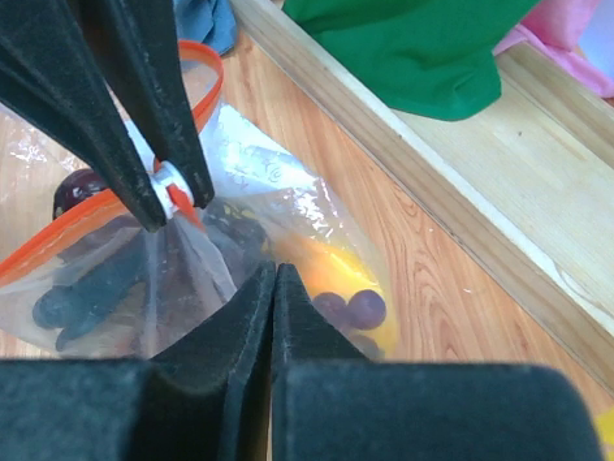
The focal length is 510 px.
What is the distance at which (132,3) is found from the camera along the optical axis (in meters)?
0.110

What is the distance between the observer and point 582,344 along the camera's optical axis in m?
0.417

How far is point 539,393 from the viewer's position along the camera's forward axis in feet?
0.110

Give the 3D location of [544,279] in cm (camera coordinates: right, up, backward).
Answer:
(19.2, -3.9, -41.3)

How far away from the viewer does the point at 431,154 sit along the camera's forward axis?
0.450 m

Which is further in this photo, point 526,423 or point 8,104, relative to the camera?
point 8,104

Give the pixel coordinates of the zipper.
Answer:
[42, 251]

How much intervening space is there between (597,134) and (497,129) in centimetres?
10.8

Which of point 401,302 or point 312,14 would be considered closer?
point 401,302

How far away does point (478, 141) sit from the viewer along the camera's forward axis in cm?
53.8

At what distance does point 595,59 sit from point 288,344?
738 millimetres

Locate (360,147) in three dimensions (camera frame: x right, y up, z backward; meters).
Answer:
(0.054, 0.083, -0.507)

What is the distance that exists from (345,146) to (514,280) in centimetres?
20.1

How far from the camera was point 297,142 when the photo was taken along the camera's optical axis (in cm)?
49.9

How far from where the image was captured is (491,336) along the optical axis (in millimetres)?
430

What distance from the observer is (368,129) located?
48.5 cm

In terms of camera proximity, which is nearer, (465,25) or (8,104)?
(8,104)

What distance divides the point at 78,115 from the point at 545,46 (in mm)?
607
